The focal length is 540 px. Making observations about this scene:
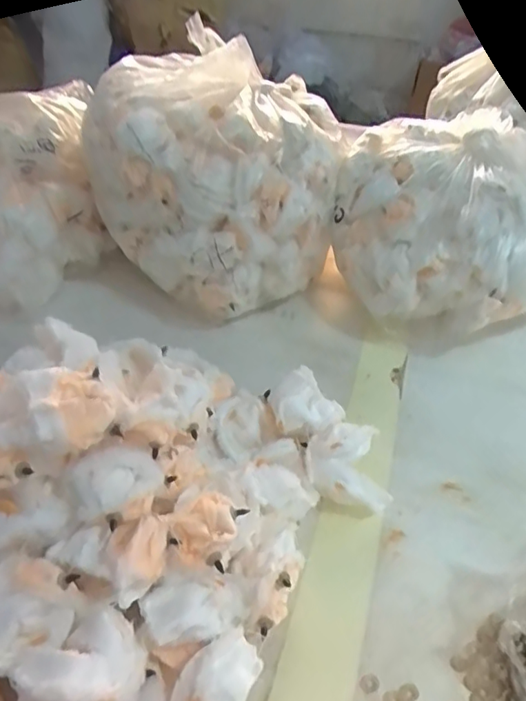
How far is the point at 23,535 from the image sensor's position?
28.2cm

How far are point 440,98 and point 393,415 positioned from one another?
0.502m

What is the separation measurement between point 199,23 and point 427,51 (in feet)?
5.485

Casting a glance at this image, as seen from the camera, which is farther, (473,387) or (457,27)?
(457,27)

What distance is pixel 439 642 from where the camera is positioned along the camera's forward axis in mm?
317

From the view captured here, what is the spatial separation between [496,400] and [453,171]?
0.218 m

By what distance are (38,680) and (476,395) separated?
403 millimetres

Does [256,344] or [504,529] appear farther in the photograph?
[256,344]

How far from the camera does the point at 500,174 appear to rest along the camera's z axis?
0.494 metres

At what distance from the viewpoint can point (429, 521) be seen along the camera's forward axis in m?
0.390

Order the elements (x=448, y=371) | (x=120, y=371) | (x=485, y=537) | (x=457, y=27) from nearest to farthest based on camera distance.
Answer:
(x=120, y=371) → (x=485, y=537) → (x=448, y=371) → (x=457, y=27)

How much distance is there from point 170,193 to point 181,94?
90mm

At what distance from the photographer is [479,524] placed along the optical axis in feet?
1.290

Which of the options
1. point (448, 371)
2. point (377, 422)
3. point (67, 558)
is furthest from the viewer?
point (448, 371)

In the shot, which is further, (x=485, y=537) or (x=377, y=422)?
(x=377, y=422)

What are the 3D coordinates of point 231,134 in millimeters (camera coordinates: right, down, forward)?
(-29, -199, 496)

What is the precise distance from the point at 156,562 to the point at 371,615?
0.141 m

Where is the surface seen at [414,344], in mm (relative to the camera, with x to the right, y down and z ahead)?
(147, -5, 524)

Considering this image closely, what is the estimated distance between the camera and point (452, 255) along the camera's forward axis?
1.589 feet

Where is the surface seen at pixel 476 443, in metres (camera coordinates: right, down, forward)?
(0.178, 0.078, 0.453)

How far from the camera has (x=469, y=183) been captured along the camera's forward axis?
0.502 meters

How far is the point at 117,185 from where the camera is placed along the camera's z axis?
1.627 feet

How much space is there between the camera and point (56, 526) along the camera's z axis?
0.965 feet
